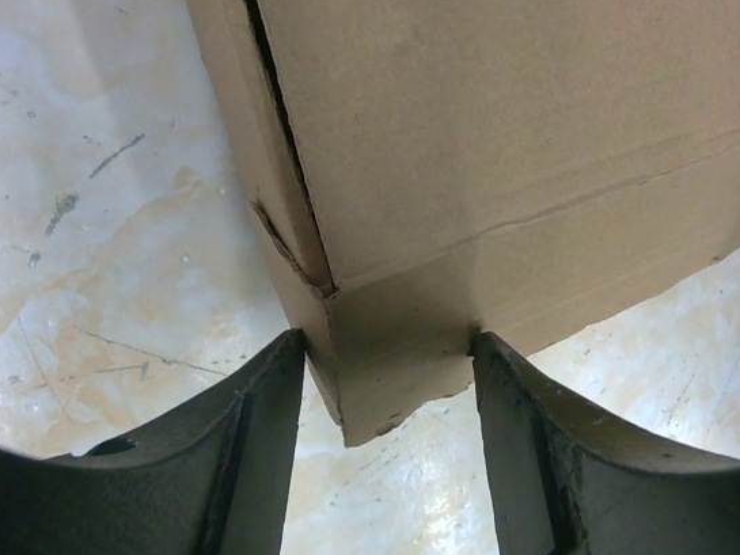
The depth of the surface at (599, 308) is 176 mm.
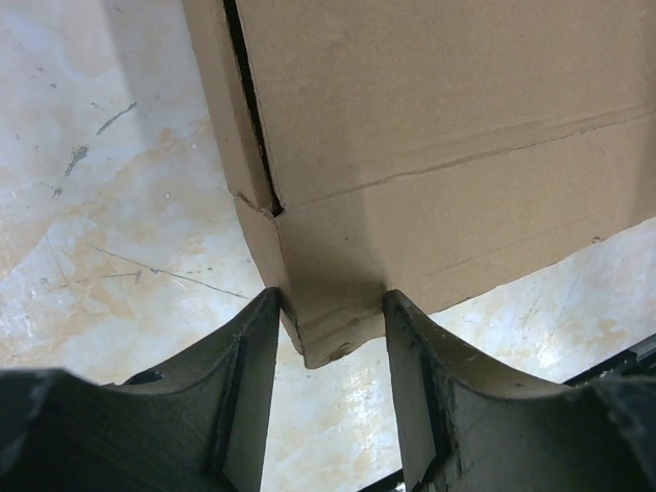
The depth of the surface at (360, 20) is 109 mm.
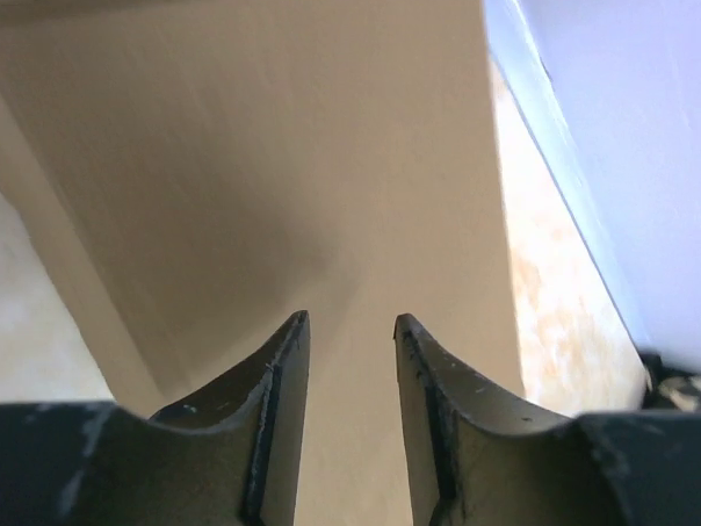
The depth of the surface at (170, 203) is 163 mm.
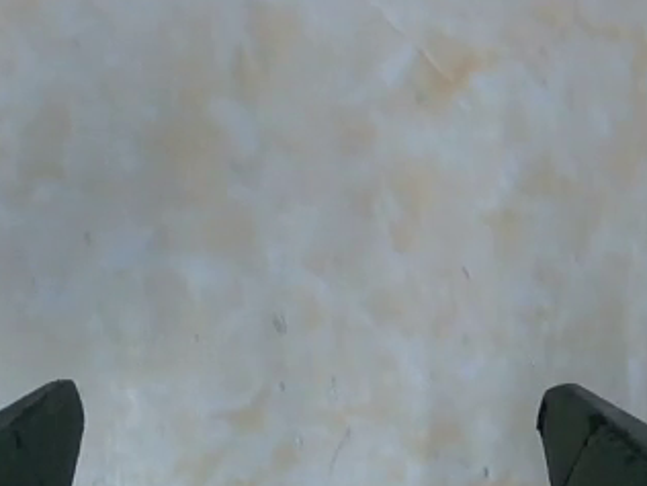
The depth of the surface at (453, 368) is 369 mm.
